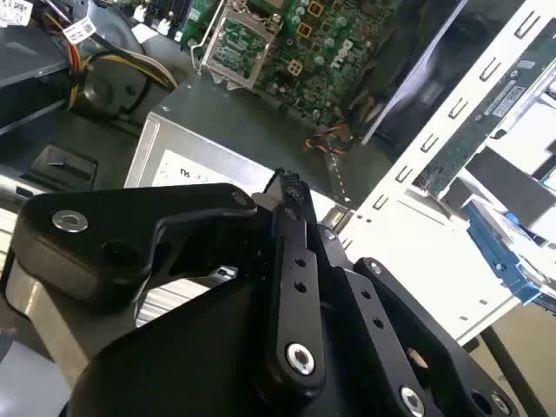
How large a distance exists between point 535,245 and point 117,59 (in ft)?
1.532

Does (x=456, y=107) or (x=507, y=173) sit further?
(x=507, y=173)

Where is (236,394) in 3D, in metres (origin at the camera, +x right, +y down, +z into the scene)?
(-0.007, 0.032, 0.058)

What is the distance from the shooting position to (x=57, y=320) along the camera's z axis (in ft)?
0.209

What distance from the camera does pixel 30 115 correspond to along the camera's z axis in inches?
10.30

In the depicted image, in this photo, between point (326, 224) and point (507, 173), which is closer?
point (326, 224)

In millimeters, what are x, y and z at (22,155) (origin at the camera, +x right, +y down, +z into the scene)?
(-179, -36, 238)

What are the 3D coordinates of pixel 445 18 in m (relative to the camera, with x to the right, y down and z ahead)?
(0.087, -0.097, 0.175)

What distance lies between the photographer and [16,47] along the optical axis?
25.6 centimetres

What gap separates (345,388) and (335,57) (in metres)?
0.304

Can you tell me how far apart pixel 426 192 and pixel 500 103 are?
0.319ft

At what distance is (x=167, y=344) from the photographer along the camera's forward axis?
0.061m

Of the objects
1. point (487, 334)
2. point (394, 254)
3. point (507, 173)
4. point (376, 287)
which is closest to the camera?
point (376, 287)

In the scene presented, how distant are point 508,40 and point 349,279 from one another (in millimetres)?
151

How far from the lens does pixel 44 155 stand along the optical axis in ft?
0.714

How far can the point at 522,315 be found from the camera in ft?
5.675

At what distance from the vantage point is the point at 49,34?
11.61 inches

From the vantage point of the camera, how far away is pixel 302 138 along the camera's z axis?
0.989ft

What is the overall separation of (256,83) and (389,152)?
16.5 cm

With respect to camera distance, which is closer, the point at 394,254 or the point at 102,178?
the point at 102,178

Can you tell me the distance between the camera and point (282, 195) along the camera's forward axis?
135 mm

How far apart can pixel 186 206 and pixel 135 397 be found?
53 millimetres

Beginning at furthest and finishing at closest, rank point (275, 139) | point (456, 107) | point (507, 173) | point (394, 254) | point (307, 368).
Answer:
point (394, 254) > point (507, 173) > point (275, 139) > point (456, 107) > point (307, 368)
